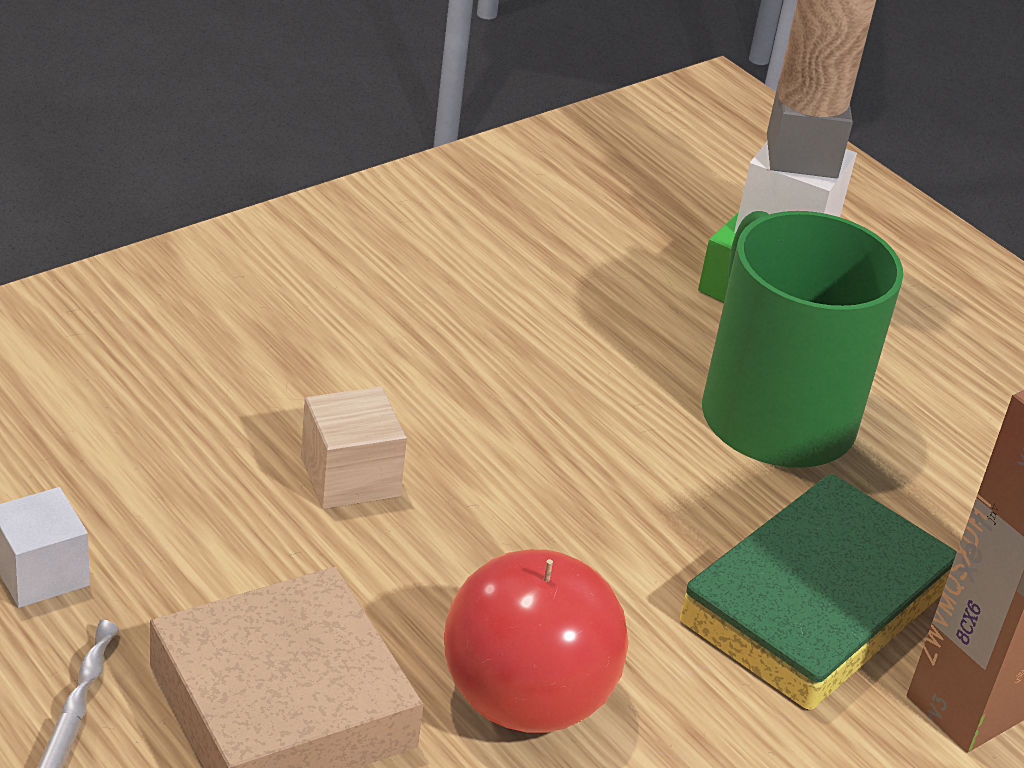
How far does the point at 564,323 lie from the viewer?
105.5cm

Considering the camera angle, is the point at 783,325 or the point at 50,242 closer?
the point at 783,325

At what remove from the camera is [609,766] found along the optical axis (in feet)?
2.705

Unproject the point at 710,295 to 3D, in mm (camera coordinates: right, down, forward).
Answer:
(108, -48, 1087)

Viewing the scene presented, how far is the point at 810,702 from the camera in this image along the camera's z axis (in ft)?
2.810

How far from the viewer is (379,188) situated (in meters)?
1.133

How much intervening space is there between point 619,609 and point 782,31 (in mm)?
1575

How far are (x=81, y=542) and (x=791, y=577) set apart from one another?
1.017 feet

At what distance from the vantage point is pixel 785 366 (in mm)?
948

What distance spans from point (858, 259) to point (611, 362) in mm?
138

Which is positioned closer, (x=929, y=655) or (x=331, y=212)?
(x=929, y=655)

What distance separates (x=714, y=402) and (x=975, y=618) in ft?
0.696

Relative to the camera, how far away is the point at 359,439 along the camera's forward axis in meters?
0.907

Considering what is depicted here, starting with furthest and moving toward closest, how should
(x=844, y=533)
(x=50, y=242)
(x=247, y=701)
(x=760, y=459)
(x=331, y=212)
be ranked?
(x=50, y=242) → (x=331, y=212) → (x=760, y=459) → (x=844, y=533) → (x=247, y=701)

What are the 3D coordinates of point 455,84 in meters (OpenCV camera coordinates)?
(-0.067, -0.357, 2.387)

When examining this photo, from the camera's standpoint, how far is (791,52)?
1.011m

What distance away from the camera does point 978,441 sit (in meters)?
1.018

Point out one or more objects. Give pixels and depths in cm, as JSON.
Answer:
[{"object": "cube", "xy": [42, 547], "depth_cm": 84.1}, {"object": "block", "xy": [353, 447], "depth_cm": 90.5}]
